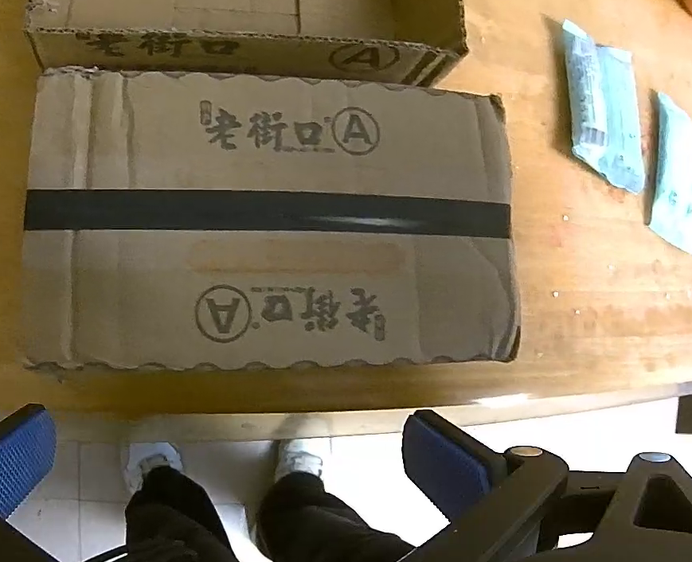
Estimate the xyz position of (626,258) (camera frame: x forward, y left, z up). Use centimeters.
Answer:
(41.2, -21.3, 1.6)

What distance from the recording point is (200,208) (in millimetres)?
236

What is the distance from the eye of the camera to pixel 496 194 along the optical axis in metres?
0.280

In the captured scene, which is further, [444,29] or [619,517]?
[444,29]

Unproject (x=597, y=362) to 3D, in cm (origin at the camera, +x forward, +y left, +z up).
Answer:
(39.2, -18.1, -5.6)

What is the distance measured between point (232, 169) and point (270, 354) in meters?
0.078

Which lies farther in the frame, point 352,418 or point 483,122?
point 352,418

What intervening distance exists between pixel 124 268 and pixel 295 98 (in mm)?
106

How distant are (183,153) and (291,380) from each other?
14.5 cm

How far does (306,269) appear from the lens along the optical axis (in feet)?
0.809

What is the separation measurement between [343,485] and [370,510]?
0.258 ft

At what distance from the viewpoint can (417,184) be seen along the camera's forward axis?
10.52 inches

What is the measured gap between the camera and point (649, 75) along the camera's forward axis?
453mm

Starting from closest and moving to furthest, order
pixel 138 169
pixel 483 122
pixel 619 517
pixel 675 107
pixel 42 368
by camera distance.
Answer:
pixel 619 517 → pixel 42 368 → pixel 138 169 → pixel 483 122 → pixel 675 107

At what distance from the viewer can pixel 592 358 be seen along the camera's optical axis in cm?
39.1

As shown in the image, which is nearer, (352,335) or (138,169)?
(138,169)

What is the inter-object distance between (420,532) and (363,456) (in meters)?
0.202

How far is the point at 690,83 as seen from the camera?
0.472m

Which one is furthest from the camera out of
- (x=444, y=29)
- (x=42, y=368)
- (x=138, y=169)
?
(x=444, y=29)

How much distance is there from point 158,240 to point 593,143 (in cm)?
31.0

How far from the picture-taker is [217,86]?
24.4 centimetres

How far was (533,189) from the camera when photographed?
1.284ft

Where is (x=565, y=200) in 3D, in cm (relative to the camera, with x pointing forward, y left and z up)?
(39.9, -15.8, 5.5)
